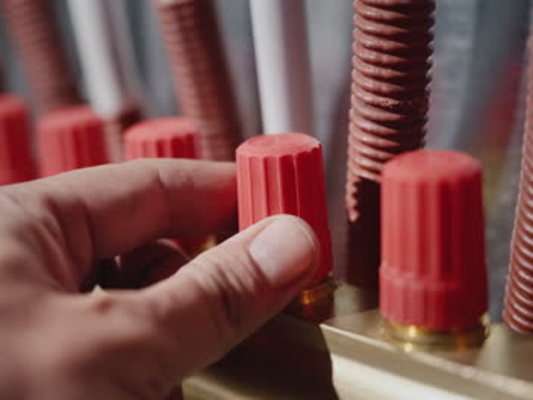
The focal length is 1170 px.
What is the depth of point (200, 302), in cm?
28.0
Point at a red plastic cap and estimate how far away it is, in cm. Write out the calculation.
Pixel: (433, 241)
Opposite edges: (430, 150), (435, 329)
Span in the image = sqrt((435 - 430)^2 + (329 - 150)^2) = 179 px
Physical span: about 4.2 cm
Distance = focal length * physical span / span in the image = 1170 * 4.2 / 179 = 27.5 cm
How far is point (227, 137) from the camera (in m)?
0.378
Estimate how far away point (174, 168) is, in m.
0.329
